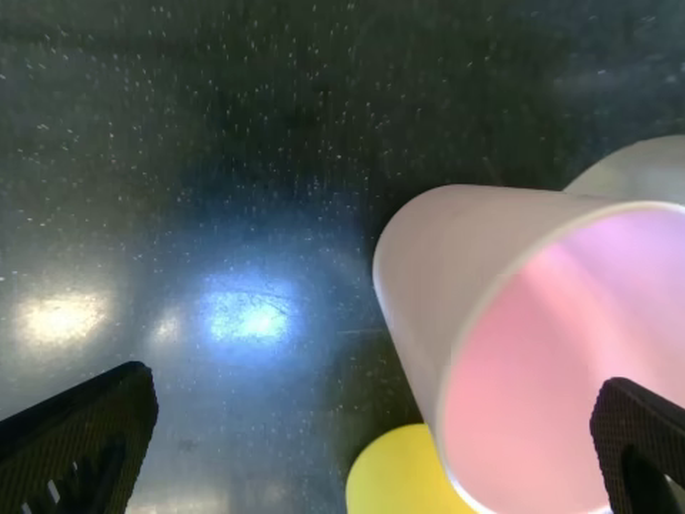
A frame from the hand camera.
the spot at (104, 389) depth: 3.3 in
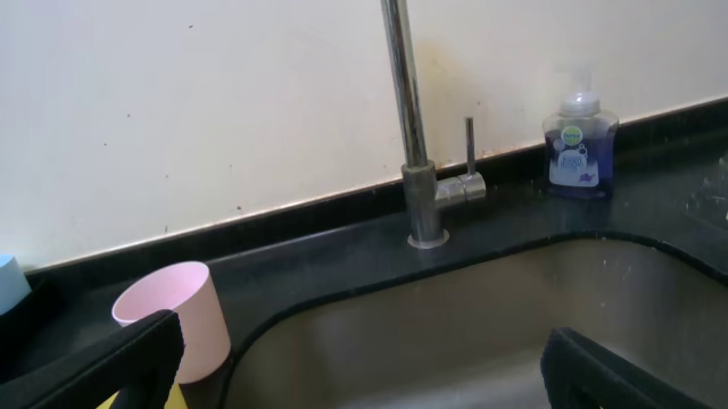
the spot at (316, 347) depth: 15.5 in
